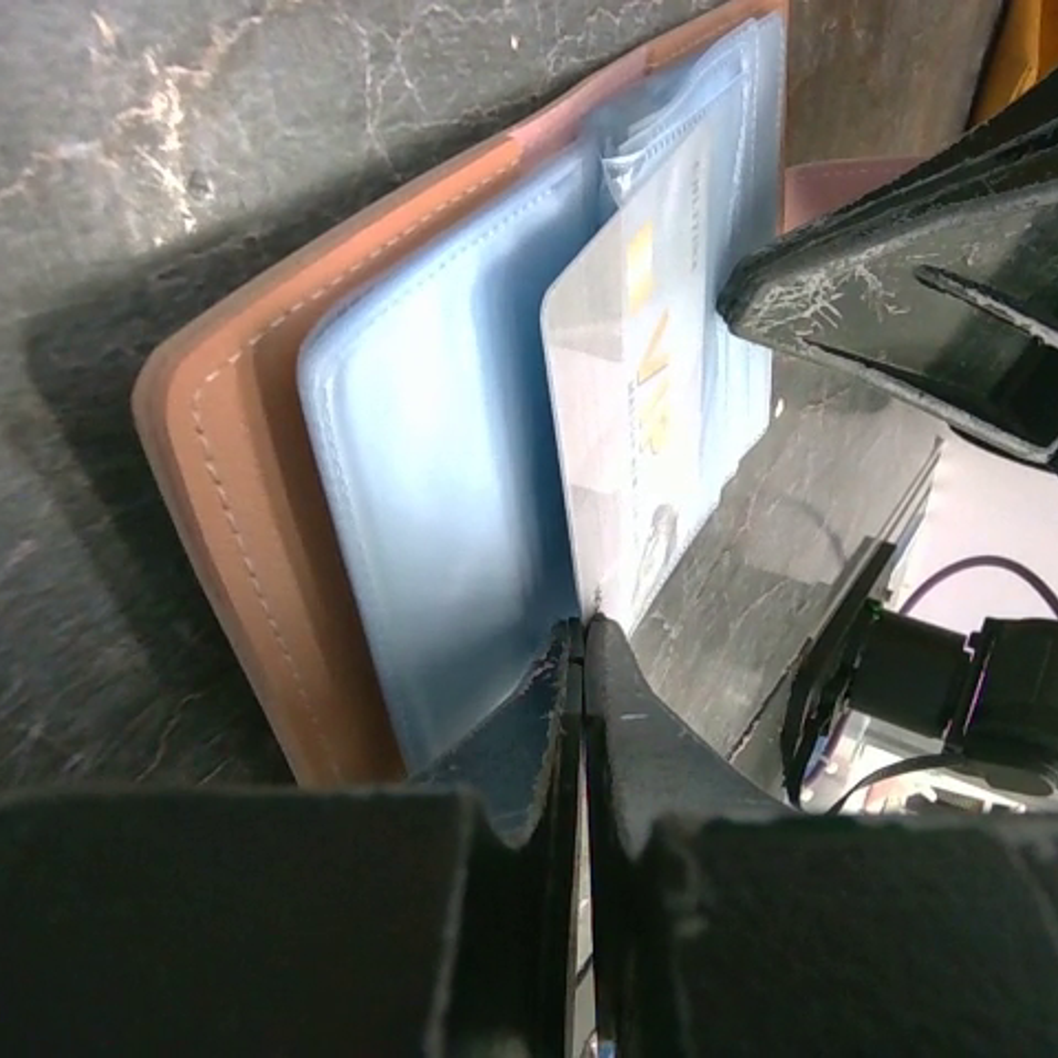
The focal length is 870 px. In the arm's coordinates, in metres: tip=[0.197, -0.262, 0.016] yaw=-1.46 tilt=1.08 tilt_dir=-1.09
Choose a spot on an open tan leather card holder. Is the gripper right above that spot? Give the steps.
Open tan leather card holder: pixel (241, 486)
Going straight down, the gripper lands at: (520, 622)
Gap right in the image: about -0.057 m
Gap up in the image: about 0.057 m
Image right, in the arm's axes = (cos(yaw), sin(yaw)) = (cos(-1.46), sin(-1.46)) = (0.111, -0.994)
Image up, in the arm's axes = (-sin(yaw), cos(yaw)) = (0.994, 0.111)
Move = gap right * image right + gap up * image up = -0.057 * (0.111, -0.994) + 0.057 * (0.994, 0.111) = (0.050, 0.063) m
New position = tip + move = (0.197, -0.262) + (0.050, 0.063) = (0.247, -0.199) m
Distance to move = sqrt(0.050^2 + 0.063^2) = 0.080 m
Lined up (within 0.02 m)? 0.080 >= 0.02, so no
